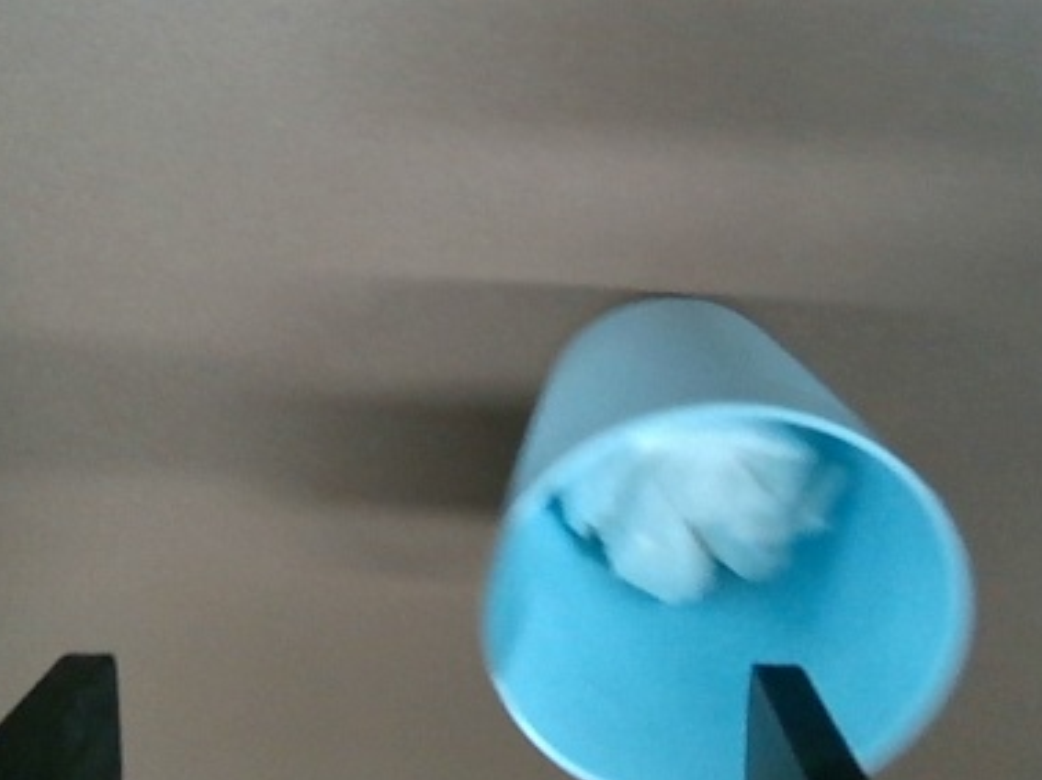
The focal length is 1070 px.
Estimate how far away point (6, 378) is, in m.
0.249
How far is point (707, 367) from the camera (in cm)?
18.8
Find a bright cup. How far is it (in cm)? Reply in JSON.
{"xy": [624, 684], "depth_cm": 20.3}
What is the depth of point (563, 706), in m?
0.190
